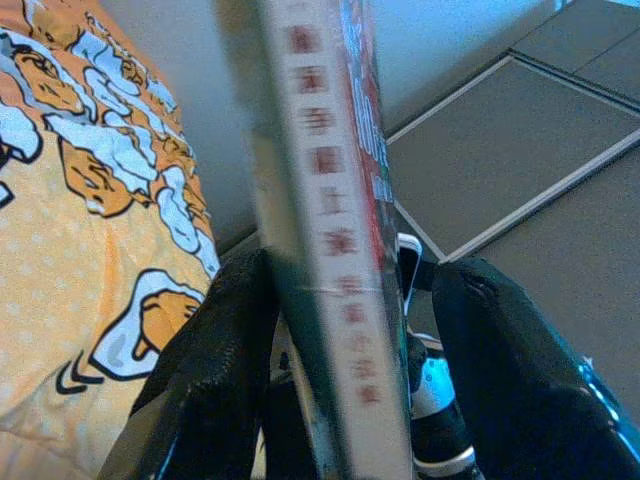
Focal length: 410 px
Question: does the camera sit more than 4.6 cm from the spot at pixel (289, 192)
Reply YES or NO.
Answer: YES

